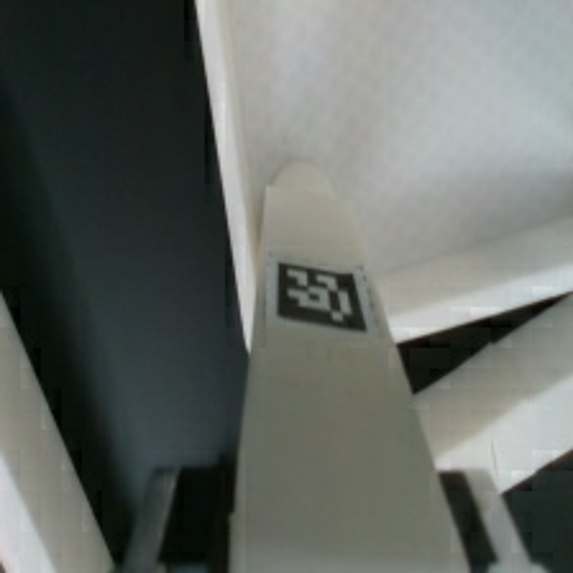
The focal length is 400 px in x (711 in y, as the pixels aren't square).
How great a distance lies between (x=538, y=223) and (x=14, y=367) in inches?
9.24

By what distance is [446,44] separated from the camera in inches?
6.36

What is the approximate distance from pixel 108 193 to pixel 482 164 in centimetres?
15.9

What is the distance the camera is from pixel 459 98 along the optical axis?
0.17 m

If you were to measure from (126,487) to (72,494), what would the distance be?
24mm

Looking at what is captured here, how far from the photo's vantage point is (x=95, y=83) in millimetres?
165

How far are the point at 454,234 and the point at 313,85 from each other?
0.07m

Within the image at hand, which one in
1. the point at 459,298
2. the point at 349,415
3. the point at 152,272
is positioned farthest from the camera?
the point at 152,272

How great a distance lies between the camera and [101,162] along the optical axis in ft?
0.56

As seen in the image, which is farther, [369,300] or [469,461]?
[469,461]

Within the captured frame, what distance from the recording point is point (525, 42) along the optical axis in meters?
0.16

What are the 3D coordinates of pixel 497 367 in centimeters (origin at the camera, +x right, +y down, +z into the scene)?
(9.2, 2.1, 18.0)

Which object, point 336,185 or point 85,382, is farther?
point 85,382

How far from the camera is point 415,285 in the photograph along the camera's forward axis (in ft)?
0.55

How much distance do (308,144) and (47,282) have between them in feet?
0.40

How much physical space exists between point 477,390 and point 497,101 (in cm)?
7.0

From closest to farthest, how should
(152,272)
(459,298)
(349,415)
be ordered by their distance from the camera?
(349,415)
(459,298)
(152,272)

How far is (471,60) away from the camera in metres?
0.16

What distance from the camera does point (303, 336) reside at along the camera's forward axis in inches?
3.39

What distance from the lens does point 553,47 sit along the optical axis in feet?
0.53

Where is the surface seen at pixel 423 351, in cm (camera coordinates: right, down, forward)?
(6.2, 1.9, 19.0)

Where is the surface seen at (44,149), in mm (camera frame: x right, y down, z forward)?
(-103, -31, 170)

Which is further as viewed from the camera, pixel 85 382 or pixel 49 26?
pixel 85 382
